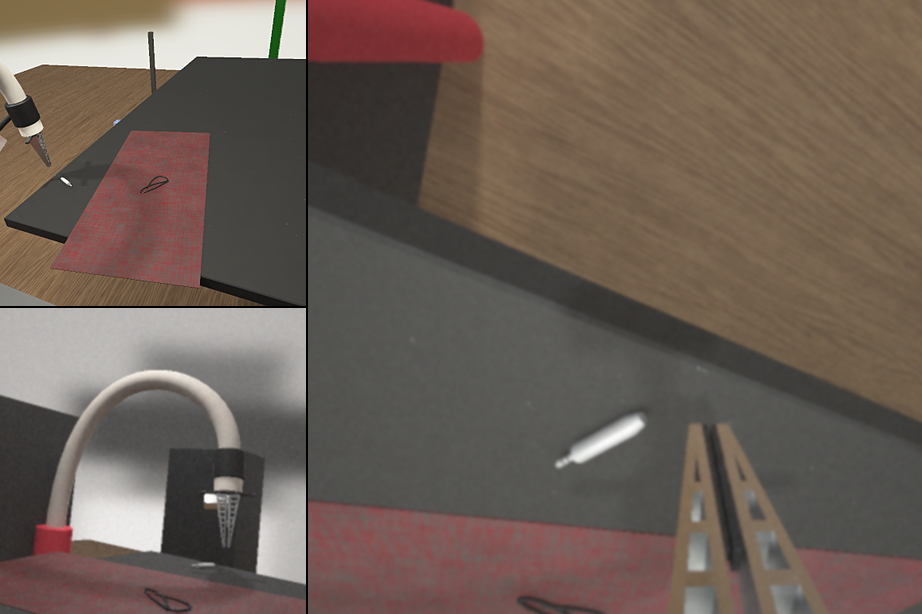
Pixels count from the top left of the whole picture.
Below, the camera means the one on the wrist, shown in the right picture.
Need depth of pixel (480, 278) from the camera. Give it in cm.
13.1 centimetres
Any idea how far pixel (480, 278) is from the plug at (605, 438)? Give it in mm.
87 millimetres
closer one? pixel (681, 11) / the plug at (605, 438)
The plug at (605, 438)
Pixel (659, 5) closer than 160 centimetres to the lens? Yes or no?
Yes
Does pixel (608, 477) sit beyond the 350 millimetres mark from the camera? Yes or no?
No
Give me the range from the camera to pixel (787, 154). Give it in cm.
90.6 centimetres
